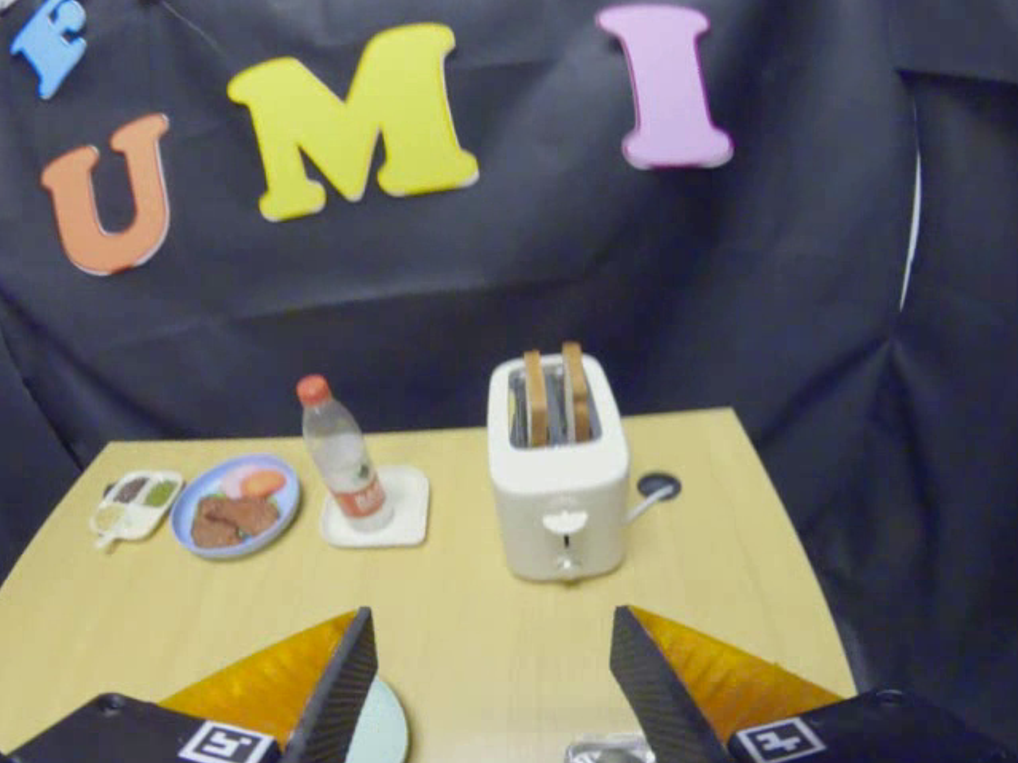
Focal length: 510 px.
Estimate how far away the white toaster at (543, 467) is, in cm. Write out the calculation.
Real size: about 11.9 cm
Opposite edges: (491, 478), (629, 451)
Size in pixels = sqrt((629 - 491)^2 + (478 - 451)^2) = 141 px
Depth = focal length * real size / size in pixels = 510 * 11.9 / 141 = 43.0 cm
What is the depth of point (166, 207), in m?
0.676
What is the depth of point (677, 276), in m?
0.724
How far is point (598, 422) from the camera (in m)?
0.464
